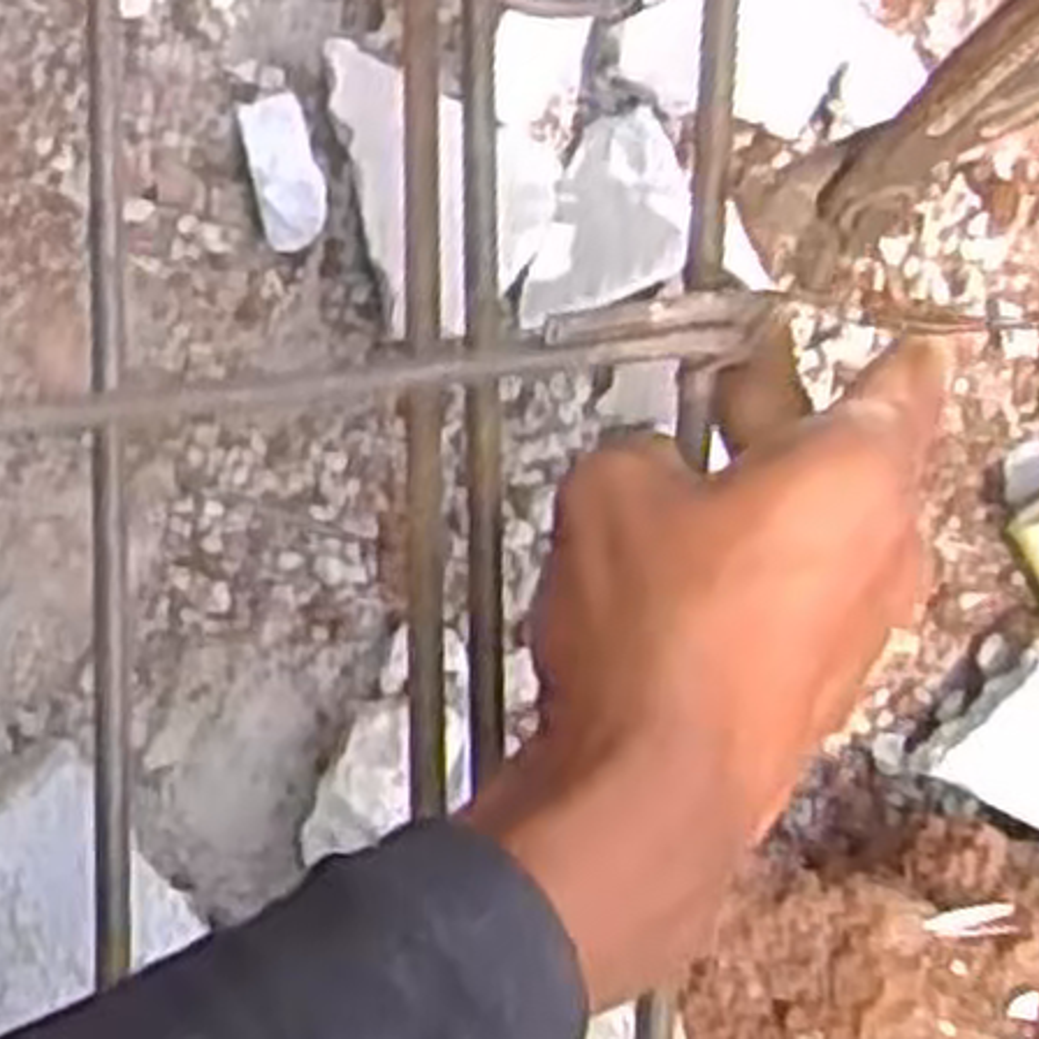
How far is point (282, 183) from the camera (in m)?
0.49
